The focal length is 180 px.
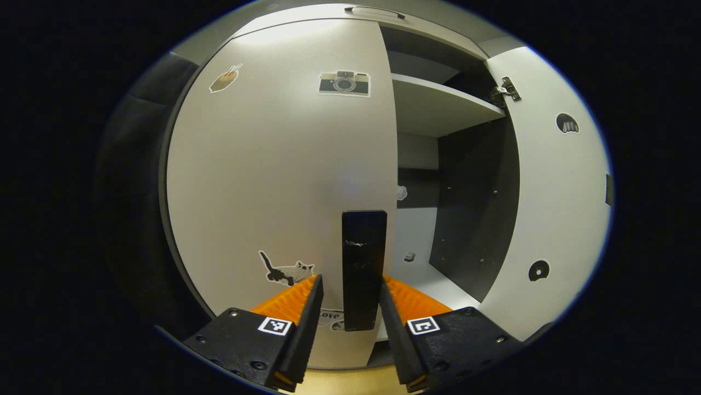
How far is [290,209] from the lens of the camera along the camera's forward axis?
5.63 inches

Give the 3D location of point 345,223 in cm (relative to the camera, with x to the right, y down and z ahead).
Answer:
(-0.4, 1.8, 11.9)

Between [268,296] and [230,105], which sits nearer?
[230,105]

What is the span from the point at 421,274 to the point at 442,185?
10.49 inches

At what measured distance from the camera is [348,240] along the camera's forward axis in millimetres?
120

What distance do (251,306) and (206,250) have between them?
93 mm

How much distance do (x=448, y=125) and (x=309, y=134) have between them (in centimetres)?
32.1

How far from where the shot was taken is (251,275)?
0.15 m

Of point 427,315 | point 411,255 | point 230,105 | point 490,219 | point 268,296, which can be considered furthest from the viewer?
point 411,255

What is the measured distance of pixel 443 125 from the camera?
12.27 inches

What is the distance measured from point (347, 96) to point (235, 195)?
0.474ft

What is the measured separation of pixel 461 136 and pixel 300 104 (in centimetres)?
35.9

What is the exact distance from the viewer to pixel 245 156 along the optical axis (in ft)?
0.43

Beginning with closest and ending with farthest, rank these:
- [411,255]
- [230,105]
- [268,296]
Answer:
[230,105] < [268,296] < [411,255]

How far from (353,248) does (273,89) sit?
0.18m

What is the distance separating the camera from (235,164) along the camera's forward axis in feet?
0.43

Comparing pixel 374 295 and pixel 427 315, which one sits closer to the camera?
pixel 427 315

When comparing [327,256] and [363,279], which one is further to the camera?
[327,256]

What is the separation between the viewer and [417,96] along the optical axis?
0.675 feet

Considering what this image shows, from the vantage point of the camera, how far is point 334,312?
0.528 ft

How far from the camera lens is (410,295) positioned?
100 millimetres

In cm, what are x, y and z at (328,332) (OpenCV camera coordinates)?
(-3.0, 19.6, 16.5)

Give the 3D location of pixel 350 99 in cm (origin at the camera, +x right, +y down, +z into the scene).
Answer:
(-0.1, -10.4, 13.6)
